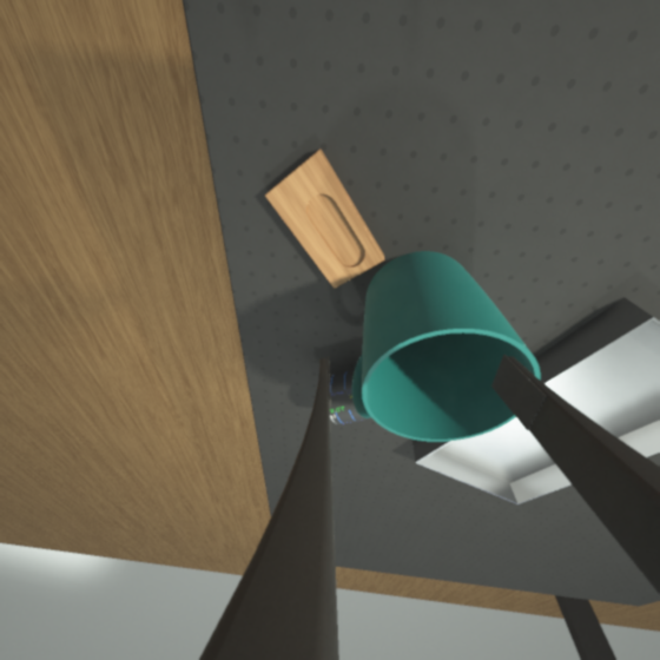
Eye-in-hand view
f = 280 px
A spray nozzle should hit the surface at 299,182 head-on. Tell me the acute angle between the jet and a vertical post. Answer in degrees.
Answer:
roughly 0°
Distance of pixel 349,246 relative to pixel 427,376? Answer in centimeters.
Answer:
roughly 13 centimetres
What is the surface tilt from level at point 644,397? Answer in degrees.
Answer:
roughly 0°
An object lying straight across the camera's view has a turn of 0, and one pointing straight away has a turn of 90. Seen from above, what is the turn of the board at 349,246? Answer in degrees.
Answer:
roughly 55°
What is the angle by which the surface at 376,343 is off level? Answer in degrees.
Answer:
roughly 89°
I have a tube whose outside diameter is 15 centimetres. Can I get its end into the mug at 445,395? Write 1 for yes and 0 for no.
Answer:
0
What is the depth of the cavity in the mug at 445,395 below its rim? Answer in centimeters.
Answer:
roughly 11 centimetres
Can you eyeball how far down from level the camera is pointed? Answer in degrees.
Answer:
roughly 53°
